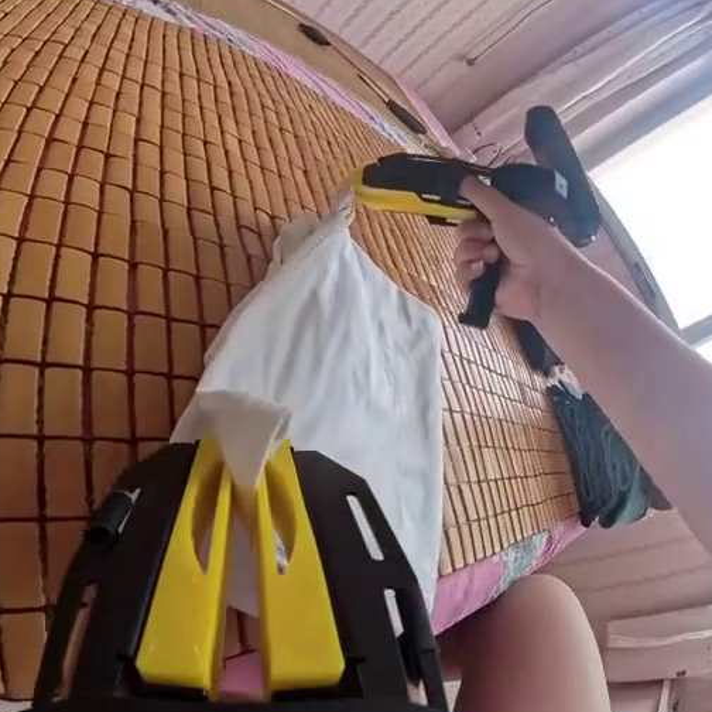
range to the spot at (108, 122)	11.4 in
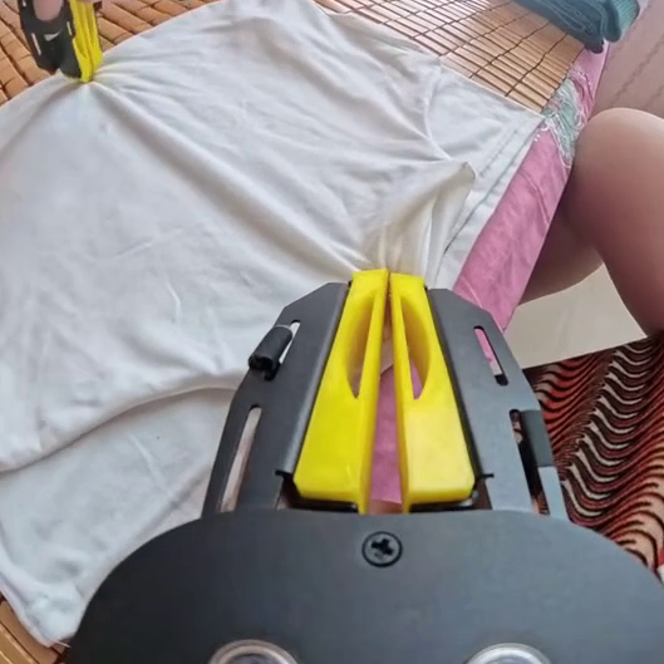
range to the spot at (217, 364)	6.3 in
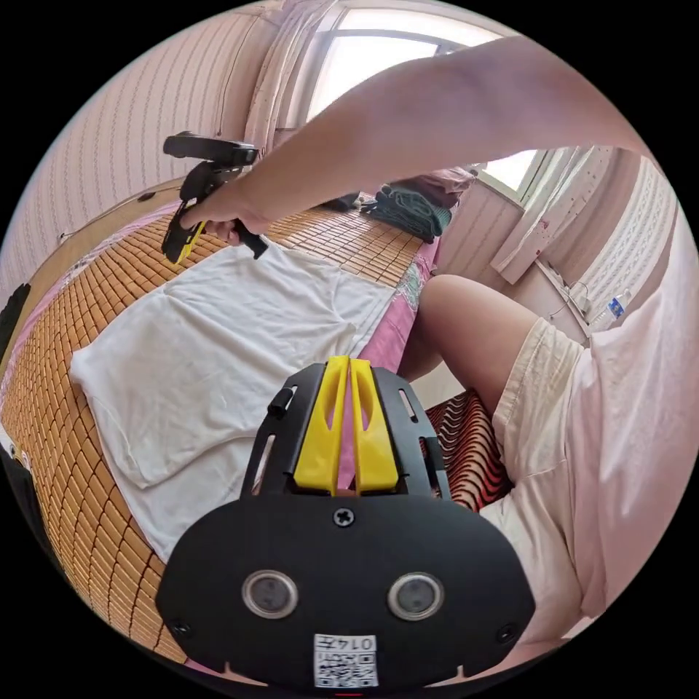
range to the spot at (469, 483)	7.9 in
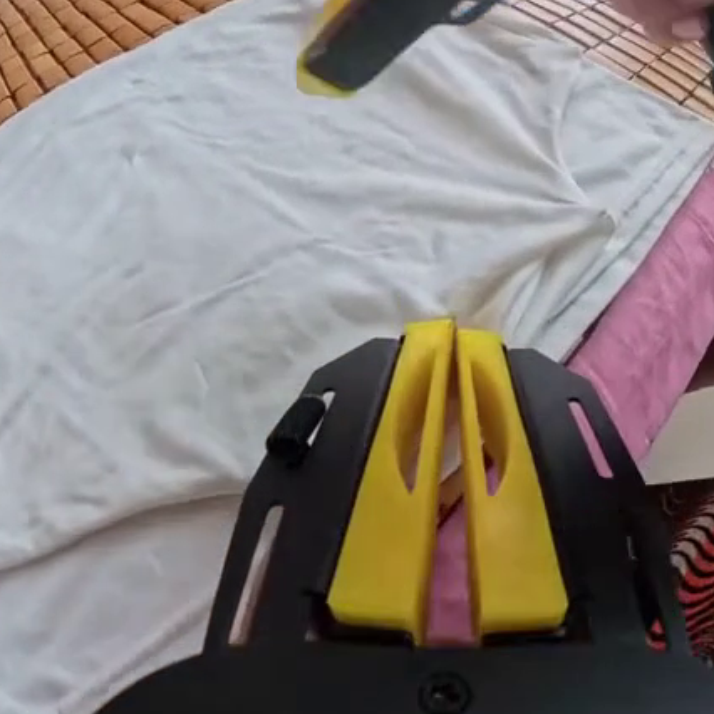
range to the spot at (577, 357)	7.5 in
